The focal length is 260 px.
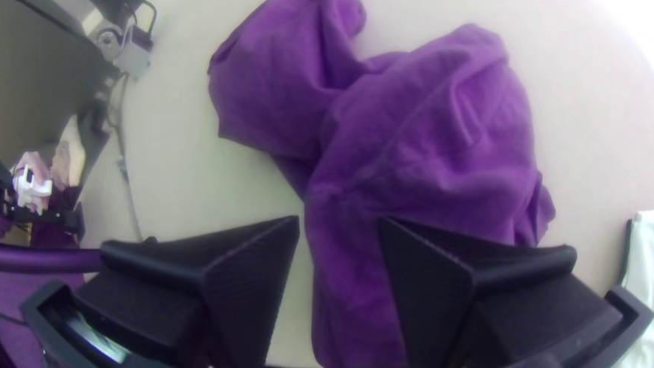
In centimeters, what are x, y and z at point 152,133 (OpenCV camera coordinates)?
(-24.9, -6.4, 30.2)

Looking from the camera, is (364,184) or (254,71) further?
(254,71)

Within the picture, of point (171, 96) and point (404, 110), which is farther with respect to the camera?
point (171, 96)

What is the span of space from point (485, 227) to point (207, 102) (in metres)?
0.298

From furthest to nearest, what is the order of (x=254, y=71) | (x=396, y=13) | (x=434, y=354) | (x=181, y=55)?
(x=181, y=55) > (x=396, y=13) > (x=254, y=71) > (x=434, y=354)

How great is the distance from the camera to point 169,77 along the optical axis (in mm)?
305

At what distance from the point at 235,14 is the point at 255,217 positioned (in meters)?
0.265

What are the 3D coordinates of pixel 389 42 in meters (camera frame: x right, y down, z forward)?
(0.058, -0.133, 0.213)

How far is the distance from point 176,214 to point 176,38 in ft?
0.906

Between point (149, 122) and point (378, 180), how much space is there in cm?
35.2

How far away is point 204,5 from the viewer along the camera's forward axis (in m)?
0.305

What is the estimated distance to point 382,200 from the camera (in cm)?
12.2

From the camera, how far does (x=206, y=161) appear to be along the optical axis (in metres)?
0.263

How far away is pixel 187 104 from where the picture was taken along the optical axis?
284 millimetres

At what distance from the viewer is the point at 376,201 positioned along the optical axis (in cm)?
12.3

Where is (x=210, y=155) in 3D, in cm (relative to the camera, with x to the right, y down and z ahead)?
(-12.7, -2.9, 26.1)

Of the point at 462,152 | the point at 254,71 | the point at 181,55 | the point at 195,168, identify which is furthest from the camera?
the point at 181,55

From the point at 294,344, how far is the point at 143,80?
443mm

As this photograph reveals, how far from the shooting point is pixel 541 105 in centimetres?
16.6

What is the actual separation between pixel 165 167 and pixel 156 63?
7.57 inches

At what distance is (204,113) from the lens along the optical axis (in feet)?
0.890

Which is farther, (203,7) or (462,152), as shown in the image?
(203,7)

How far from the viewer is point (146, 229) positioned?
292mm
